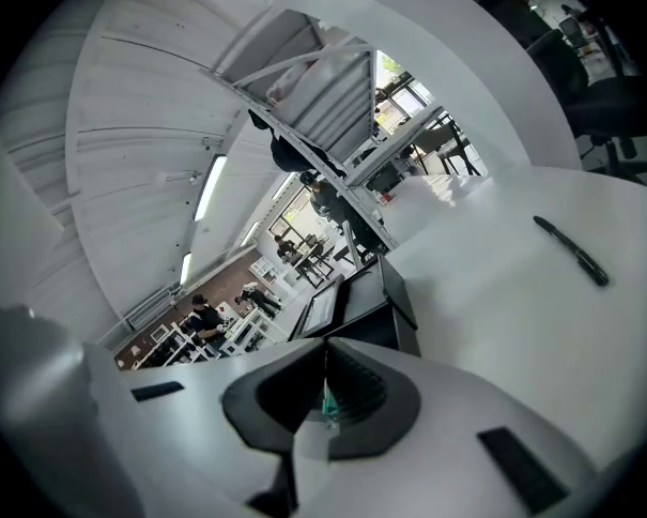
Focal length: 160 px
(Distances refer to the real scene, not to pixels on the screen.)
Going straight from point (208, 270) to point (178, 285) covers 1.1 m.
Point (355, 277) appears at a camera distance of 0.3 m.
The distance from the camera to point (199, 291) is 4.0 m.
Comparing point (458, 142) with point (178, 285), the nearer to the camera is point (458, 142).
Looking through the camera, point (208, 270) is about 4.4 m away.
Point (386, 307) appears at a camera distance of 0.2 m.
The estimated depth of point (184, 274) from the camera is 3.0 m.
